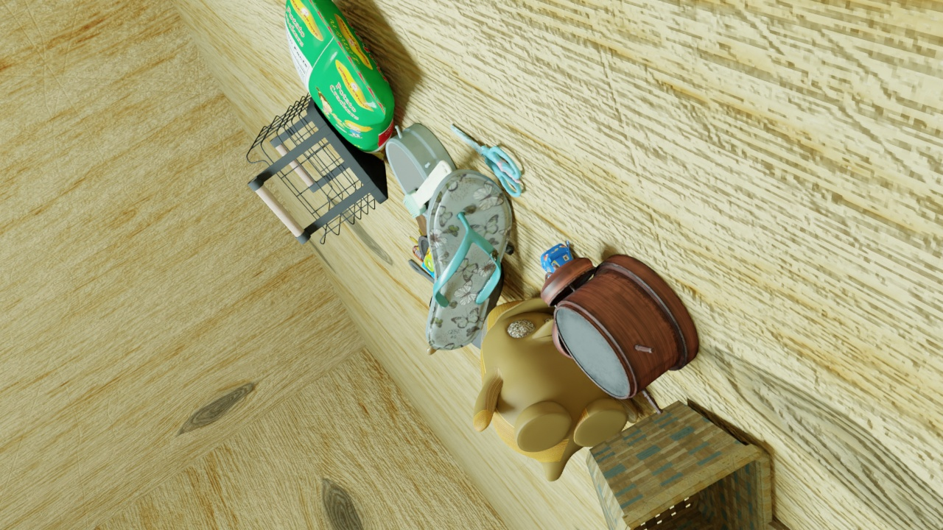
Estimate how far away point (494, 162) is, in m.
0.72
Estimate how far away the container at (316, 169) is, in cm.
99.7
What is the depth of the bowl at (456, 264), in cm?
91.9
